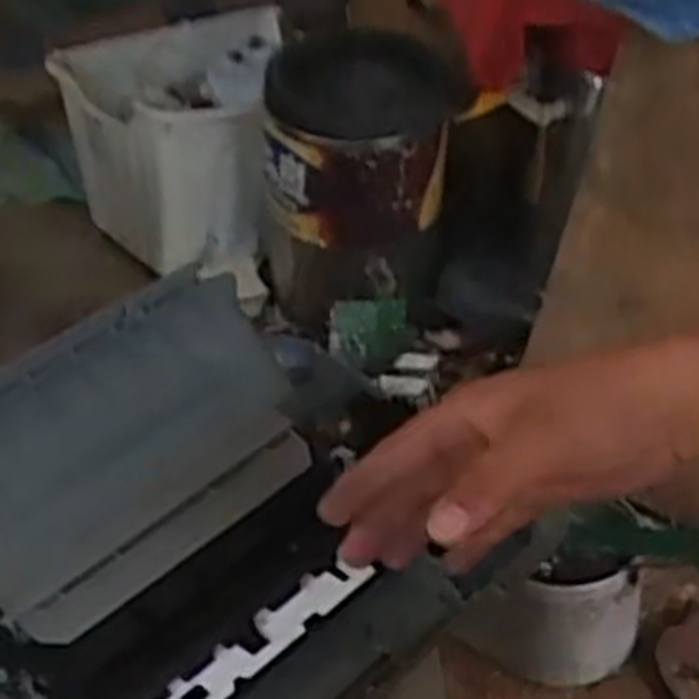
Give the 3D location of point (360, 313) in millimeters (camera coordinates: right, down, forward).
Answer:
(15, -49, 1576)

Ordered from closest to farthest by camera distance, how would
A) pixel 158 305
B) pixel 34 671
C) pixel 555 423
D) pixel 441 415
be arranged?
pixel 555 423, pixel 441 415, pixel 34 671, pixel 158 305

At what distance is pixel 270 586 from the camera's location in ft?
2.20

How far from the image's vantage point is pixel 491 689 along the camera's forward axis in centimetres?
109.4

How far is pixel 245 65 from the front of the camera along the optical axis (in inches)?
70.90

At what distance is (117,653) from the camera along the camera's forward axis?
2.001 feet

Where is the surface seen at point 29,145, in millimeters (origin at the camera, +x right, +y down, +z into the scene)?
(-624, -395, 2215)

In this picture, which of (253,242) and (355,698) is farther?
(253,242)

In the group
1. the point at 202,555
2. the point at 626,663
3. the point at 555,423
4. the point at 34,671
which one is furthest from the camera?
the point at 626,663

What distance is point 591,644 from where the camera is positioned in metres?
1.07

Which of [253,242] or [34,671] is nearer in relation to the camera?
[34,671]

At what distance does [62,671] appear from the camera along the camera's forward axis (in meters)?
0.60

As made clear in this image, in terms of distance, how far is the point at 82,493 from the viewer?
2.206 feet

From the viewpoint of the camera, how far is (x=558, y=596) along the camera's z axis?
1021 millimetres

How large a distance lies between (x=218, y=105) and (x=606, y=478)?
4.333ft

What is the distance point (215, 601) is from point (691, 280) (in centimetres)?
82.9

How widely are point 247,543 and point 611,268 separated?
741 mm

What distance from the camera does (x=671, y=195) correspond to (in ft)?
4.13

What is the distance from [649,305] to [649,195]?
12.9 cm

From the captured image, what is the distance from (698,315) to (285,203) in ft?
1.84

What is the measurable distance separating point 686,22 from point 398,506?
3.066 ft

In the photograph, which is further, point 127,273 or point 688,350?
point 127,273

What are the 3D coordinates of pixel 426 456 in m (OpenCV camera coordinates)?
(0.033, 0.046, 0.483)
